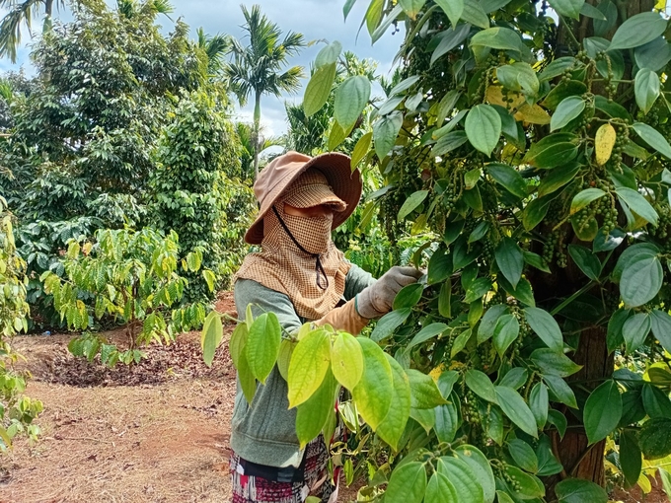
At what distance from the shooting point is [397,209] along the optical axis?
30.0 inches

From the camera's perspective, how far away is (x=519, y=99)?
62 cm

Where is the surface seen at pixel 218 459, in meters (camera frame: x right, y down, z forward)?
(-0.64, 1.14, 2.76)

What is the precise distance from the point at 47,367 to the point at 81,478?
2.40m

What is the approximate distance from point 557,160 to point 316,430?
37cm

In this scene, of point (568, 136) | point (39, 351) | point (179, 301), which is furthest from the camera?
point (179, 301)

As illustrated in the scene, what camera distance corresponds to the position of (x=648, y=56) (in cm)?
54

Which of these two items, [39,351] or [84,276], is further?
[39,351]

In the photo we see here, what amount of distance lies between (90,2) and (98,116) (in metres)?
1.66

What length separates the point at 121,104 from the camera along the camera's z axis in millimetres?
6961

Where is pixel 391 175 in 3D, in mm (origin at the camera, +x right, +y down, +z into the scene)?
(89, -122, 801)

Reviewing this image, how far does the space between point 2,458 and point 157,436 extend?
809 mm

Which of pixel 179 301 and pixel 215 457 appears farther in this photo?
pixel 179 301

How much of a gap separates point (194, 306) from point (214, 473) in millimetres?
1449

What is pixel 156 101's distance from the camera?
764cm

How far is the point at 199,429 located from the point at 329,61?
3.04 metres

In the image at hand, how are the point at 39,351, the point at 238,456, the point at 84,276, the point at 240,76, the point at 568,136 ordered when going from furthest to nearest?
the point at 240,76 > the point at 39,351 > the point at 84,276 > the point at 238,456 > the point at 568,136

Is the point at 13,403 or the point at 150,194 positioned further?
the point at 150,194

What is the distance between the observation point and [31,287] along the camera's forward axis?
578cm

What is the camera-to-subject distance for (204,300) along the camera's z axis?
6.52 m

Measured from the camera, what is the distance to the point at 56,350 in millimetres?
4996

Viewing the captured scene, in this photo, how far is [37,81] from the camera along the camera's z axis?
310 inches

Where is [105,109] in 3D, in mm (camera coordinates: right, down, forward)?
(-3167, -1946, 6914)
